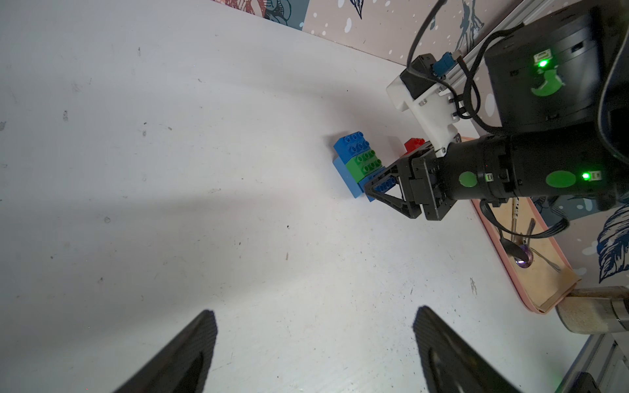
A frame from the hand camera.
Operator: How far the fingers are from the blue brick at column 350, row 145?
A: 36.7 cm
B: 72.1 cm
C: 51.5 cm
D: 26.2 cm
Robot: D
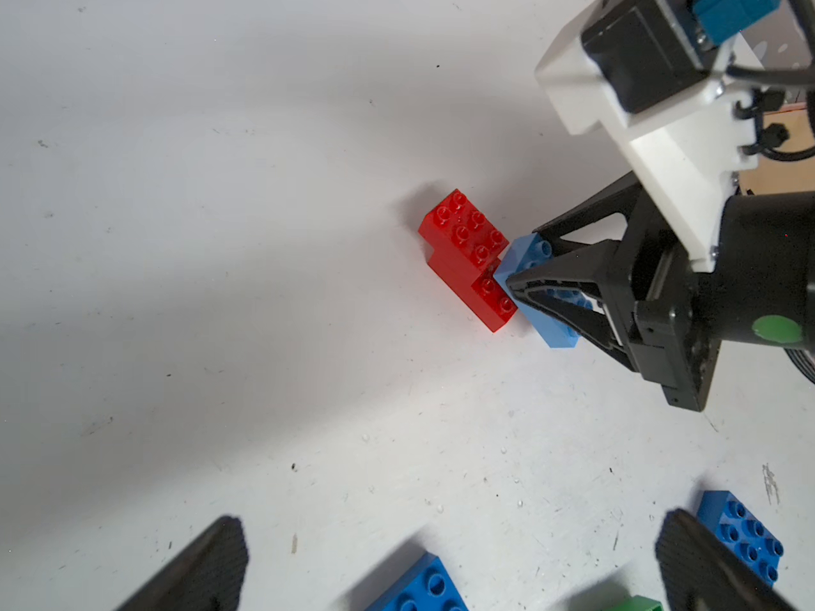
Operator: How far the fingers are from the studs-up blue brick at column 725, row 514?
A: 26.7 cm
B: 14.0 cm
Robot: A
